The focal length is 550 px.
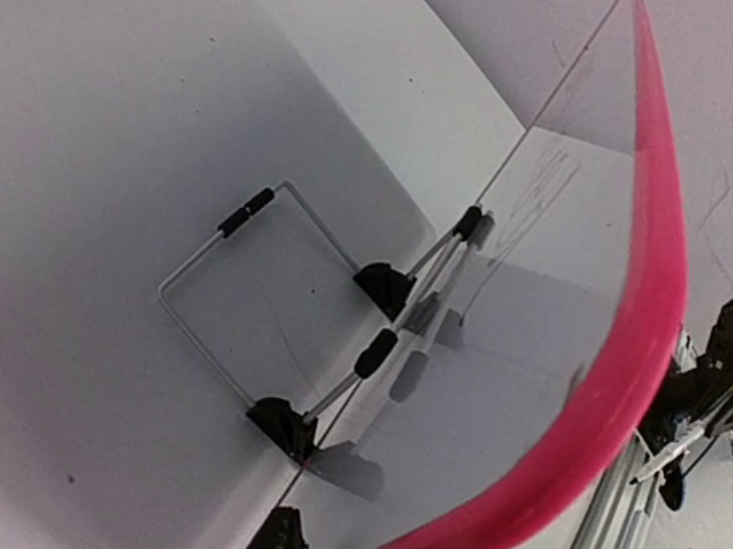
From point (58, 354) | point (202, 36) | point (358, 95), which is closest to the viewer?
point (58, 354)

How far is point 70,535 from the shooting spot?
9.72 inches

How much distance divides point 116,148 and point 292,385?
21.5 centimetres

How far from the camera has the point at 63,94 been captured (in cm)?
35.6

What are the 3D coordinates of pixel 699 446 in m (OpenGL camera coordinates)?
(0.519, -0.276, -0.723)

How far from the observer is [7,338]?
270mm

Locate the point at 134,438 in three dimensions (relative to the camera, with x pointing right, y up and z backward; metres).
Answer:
(-0.136, -0.098, -0.295)

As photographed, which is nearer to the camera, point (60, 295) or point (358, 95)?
point (60, 295)

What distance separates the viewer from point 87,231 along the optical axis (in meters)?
0.33

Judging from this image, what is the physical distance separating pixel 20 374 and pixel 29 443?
40 millimetres

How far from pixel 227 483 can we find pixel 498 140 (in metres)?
0.59

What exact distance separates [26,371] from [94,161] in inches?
6.24

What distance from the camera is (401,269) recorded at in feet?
1.61

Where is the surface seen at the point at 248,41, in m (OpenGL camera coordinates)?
(-0.119, 0.235, -0.510)

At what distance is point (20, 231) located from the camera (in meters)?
0.30

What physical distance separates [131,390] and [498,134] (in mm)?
606

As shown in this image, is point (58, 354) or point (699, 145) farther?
point (699, 145)

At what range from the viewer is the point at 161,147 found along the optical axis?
0.39m

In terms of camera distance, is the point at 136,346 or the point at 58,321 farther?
the point at 136,346

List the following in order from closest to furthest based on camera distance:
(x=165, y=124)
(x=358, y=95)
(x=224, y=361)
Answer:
1. (x=224, y=361)
2. (x=165, y=124)
3. (x=358, y=95)

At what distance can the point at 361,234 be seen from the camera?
1.591 feet

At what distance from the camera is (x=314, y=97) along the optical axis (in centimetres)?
53.2

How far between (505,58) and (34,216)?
0.73 meters
